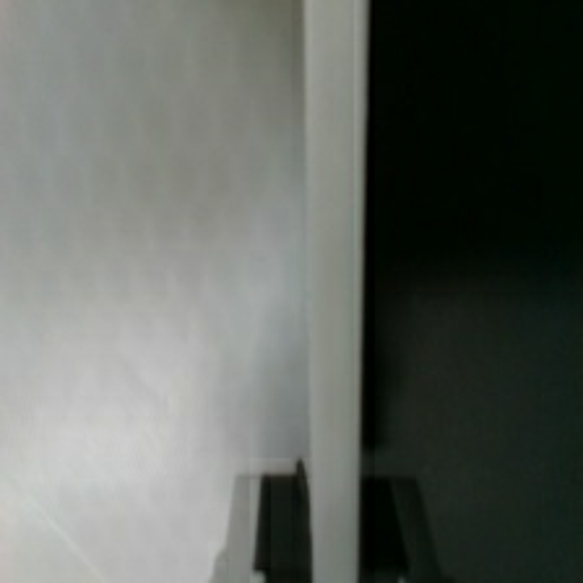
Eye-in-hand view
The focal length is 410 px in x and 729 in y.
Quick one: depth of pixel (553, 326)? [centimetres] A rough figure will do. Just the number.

13

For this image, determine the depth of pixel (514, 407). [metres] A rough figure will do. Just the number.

0.14

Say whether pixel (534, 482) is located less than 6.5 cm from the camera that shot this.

No

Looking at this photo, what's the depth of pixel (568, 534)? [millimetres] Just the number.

149

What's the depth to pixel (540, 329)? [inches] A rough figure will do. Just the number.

5

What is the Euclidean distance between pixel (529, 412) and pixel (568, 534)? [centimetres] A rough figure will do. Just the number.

3

